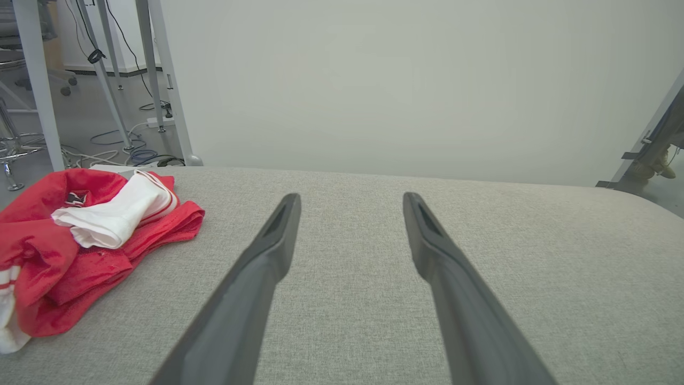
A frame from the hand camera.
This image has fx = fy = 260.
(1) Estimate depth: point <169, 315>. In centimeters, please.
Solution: Around 22 cm
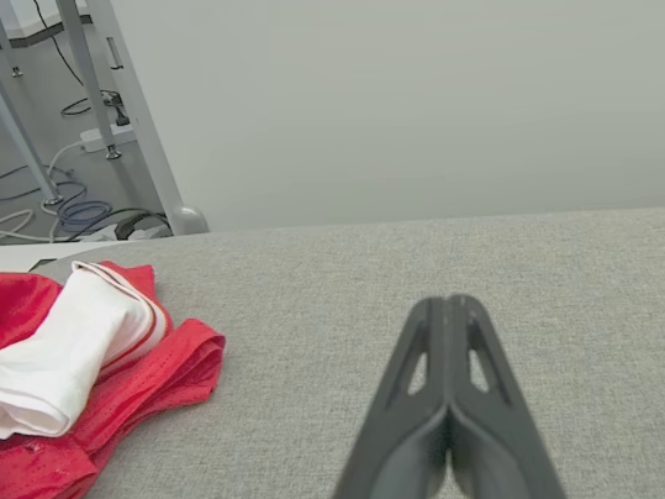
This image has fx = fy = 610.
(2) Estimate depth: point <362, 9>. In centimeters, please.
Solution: Around 61 cm
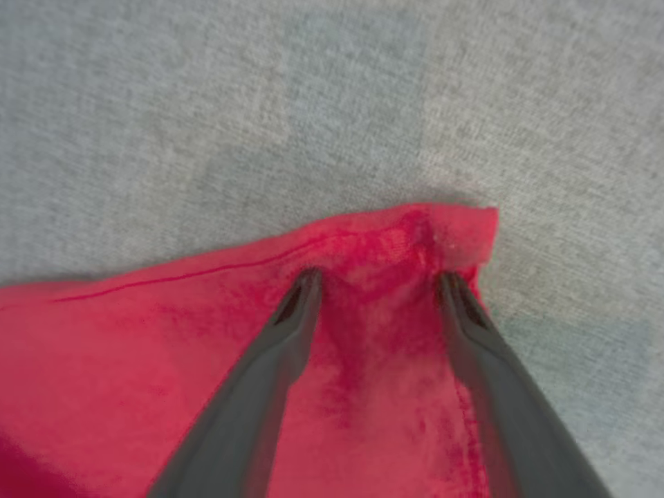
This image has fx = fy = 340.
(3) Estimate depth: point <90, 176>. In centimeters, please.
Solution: Around 11 cm
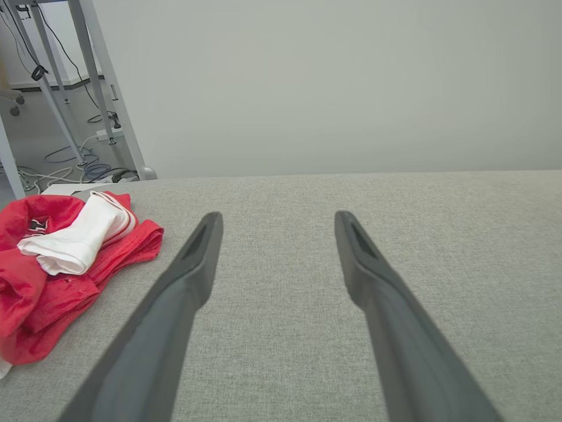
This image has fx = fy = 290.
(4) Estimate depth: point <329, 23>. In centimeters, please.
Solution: Around 51 cm
